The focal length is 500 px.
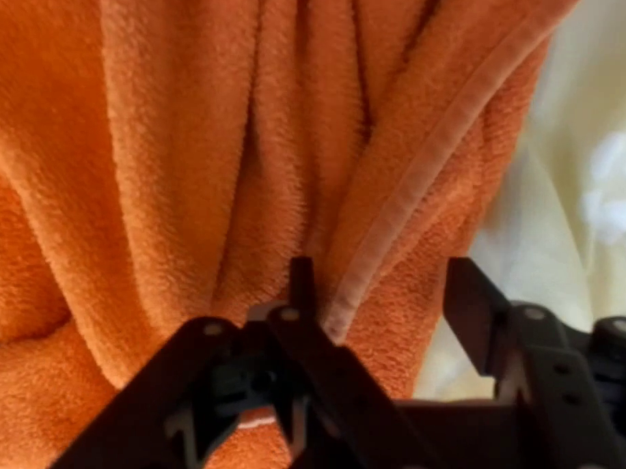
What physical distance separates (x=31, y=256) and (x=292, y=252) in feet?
0.268

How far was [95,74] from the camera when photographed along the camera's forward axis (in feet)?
0.456

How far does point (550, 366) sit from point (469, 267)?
62mm

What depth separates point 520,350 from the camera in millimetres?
108

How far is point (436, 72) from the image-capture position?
5.49 inches

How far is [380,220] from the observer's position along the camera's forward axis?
14.8 cm

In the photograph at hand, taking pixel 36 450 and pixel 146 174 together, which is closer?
pixel 146 174

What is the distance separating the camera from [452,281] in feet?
0.542

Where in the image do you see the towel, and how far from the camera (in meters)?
(171, 159), 0.133 meters

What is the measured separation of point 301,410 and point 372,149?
79 mm

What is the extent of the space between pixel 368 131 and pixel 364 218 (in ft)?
0.086

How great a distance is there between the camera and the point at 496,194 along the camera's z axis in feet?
0.557

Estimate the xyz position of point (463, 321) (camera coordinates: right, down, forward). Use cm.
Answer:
(4.6, 2.7, 15.6)

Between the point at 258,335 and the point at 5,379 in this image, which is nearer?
the point at 258,335

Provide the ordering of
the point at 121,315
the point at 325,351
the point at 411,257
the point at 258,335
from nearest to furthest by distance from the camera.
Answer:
the point at 325,351 → the point at 258,335 → the point at 121,315 → the point at 411,257

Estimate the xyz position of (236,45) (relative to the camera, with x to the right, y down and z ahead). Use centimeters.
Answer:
(-2.0, -5.0, 13.3)

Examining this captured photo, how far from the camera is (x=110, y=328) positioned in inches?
5.76

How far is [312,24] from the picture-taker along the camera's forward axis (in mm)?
141
